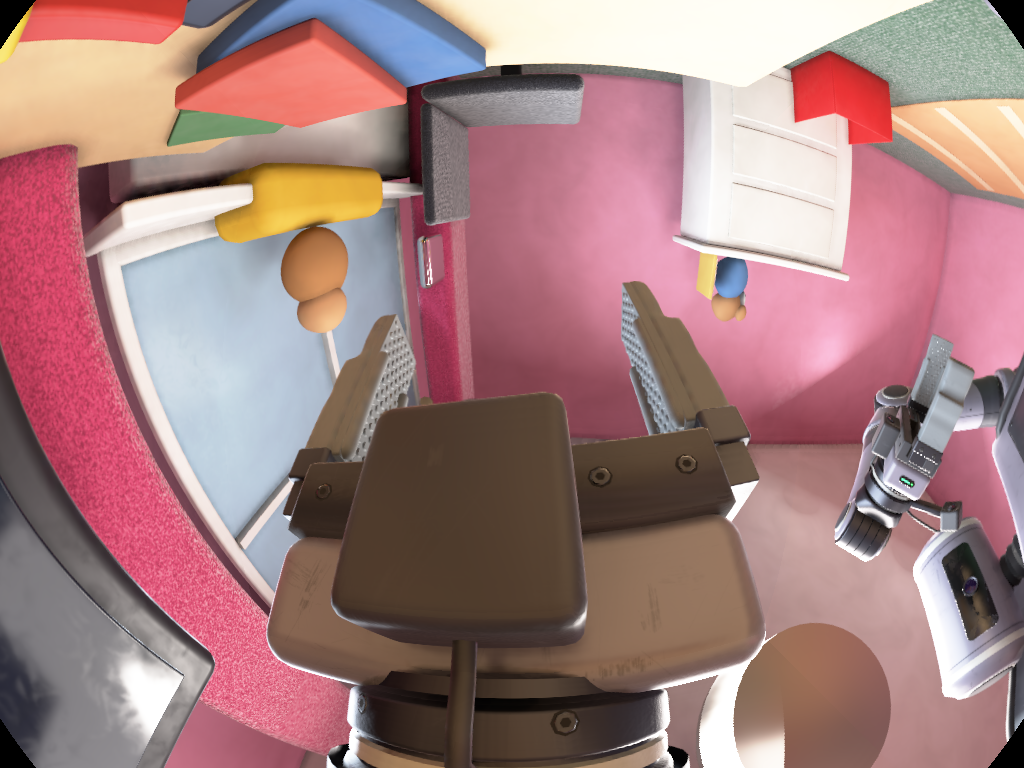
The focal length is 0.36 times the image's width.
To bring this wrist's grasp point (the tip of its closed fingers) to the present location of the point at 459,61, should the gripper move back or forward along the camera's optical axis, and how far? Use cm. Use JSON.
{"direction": "forward", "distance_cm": 8.7}

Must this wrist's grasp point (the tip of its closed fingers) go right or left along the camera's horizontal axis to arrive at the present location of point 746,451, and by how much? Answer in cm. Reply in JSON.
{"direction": "right", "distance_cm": 5.7}

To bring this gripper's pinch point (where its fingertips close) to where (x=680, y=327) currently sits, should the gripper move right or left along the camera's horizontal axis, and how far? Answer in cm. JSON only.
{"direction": "right", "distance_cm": 5.6}

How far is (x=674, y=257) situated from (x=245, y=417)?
96.38 inches

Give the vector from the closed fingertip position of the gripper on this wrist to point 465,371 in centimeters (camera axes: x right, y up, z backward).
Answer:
(-23.2, 3.6, -167.2)

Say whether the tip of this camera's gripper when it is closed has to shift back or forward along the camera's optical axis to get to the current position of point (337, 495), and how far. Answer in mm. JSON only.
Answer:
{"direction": "back", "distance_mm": 83}

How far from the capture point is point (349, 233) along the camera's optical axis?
3.809 ft

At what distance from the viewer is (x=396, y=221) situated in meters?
1.492

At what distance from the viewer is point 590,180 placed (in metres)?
2.056

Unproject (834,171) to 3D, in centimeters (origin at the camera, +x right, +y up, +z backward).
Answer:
(166.5, 109.7, -115.0)

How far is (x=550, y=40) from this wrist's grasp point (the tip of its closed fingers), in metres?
0.314

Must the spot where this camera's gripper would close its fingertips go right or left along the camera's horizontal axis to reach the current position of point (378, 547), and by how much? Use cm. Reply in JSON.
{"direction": "left", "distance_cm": 1.6}

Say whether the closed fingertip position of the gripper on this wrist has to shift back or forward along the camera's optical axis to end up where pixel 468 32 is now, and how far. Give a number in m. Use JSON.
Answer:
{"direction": "forward", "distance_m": 0.066}

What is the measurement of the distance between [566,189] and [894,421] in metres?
2.277

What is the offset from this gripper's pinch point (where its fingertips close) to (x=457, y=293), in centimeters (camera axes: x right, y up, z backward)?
(-24.3, 37.8, -144.5)

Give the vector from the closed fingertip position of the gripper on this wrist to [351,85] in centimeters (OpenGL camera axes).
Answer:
(-13.8, 23.1, -6.7)

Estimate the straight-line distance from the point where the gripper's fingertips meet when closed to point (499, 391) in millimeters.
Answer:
2713

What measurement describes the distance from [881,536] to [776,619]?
189.7 cm

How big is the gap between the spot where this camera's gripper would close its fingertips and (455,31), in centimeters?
28.0

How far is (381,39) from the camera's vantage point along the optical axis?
179 millimetres
